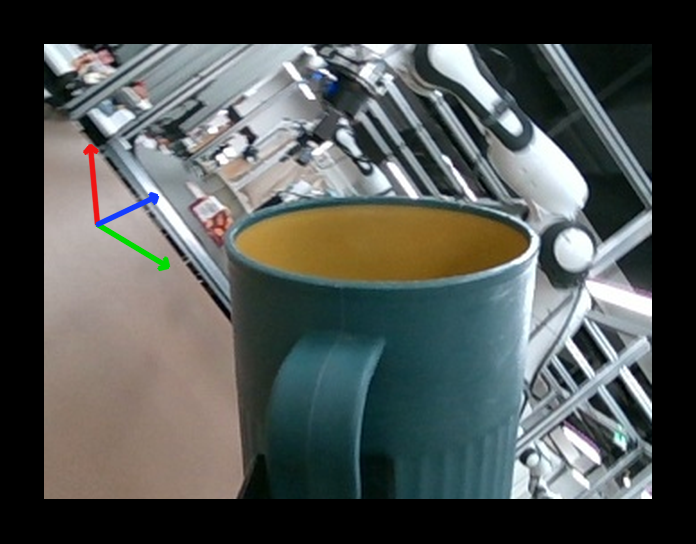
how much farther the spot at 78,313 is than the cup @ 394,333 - 74.6cm
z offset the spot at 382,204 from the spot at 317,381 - 8.1cm
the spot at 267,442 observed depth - 12.7cm
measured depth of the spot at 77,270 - 99.2cm
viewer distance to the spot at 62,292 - 88.3cm
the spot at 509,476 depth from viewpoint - 17.6cm
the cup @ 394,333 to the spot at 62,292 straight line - 82.8cm
